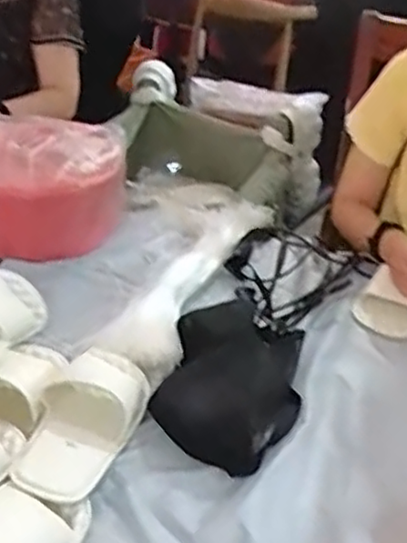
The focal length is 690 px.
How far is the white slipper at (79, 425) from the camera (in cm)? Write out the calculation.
Opposite edges: (124, 357), (39, 498)
Actual size across the view ~ 17.3 cm
Apparent size = sqrt((124 - 39)**2 + (498 - 357)**2) = 165 px
Depth = focal length * actual size / apparent size = 690 * 17.3 / 165 = 72.3 cm
